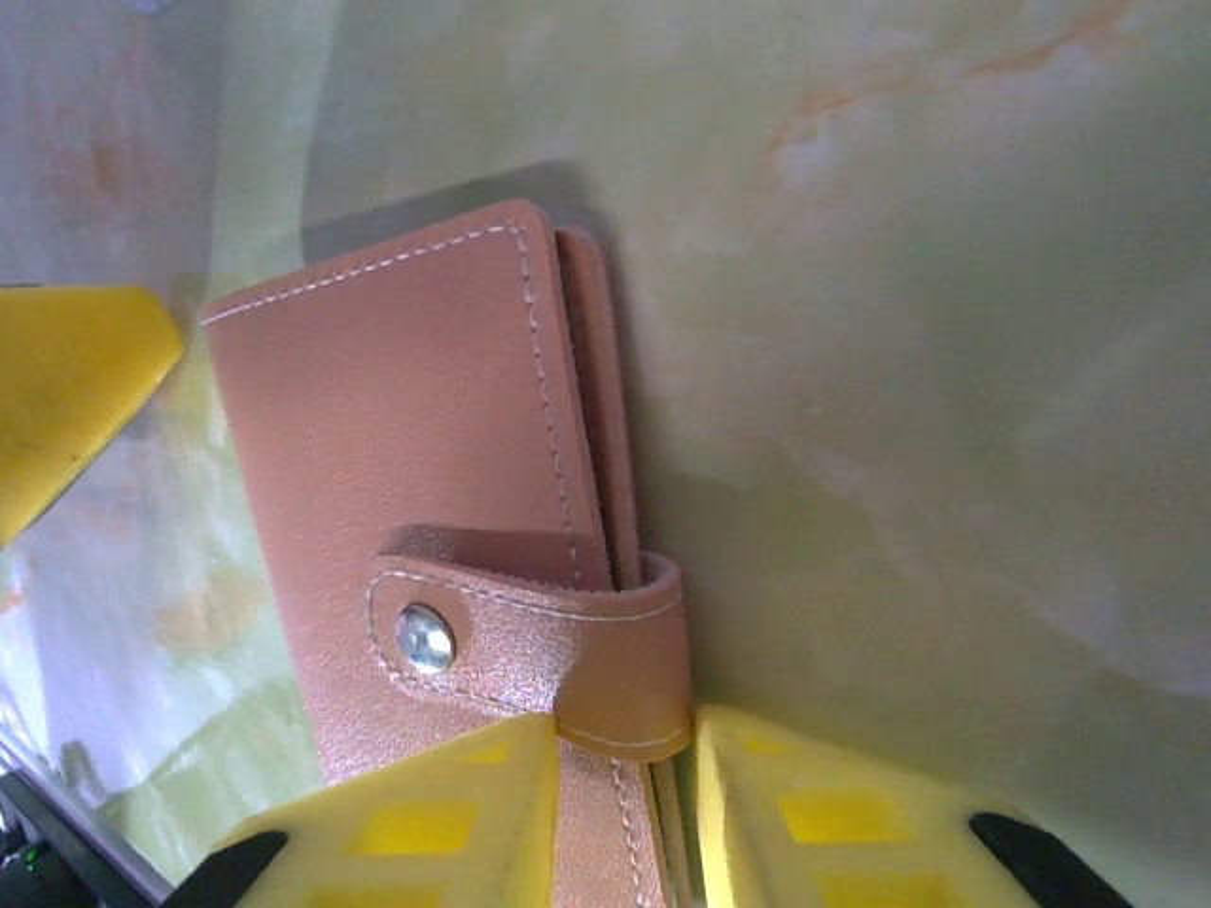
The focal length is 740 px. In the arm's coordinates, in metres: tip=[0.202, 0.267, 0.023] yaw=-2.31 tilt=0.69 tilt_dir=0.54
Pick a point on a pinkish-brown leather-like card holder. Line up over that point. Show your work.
Pinkish-brown leather-like card holder: at (422, 386)
Going straight down, the gripper lands at: (624, 743)
Gap right in the image ≈ -0.030 m
Gap up in the image ≈ 0.043 m
Image right, in the arm's axes = (cos(yaw), sin(yaw)) = (cos(-2.31), sin(-2.31)) = (-0.674, -0.739)
Image up, in the arm's axes = (-sin(yaw), cos(yaw)) = (0.739, -0.674)
Move = gap right × image right + gap up × image up = -0.030 × (-0.674, -0.739) + 0.043 × (0.739, -0.674) = (0.052, -0.007) m
New position = tip + move = (0.202, 0.267) + (0.052, -0.007) = (0.254, 0.260) m
Length of the move = √(0.052² + (-0.007)²) = 0.052 m
Lined up before the move (within 0.02 m)? 0.052 ≥ 0.02, so no
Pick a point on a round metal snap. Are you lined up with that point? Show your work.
Round metal snap: at (422, 634)
Going straight down, the gripper lands at: (624, 743)
Gap right in the image ≈ -0.027 m
Gap up in the image ≈ 0.010 m
Image right, in the arm's axes = (cos(yaw), sin(yaw)) = (cos(-2.31), sin(-2.31)) = (-0.674, -0.739)
Image up, in the arm's axes = (-sin(yaw), cos(yaw)) = (0.739, -0.674)
Move = gap right × image right + gap up × image up = -0.027 × (-0.674, -0.739) + 0.010 × (0.739, -0.674) = (0.026, 0.013) m
New position = tip + move = (0.202, 0.267) + (0.026, 0.013) = (0.228, 0.280) m
Length of the move = √(0.026² + 0.013²) = 0.029 m
Lined up (within 0.02 m)? 0.029 ≥ 0.02, so no
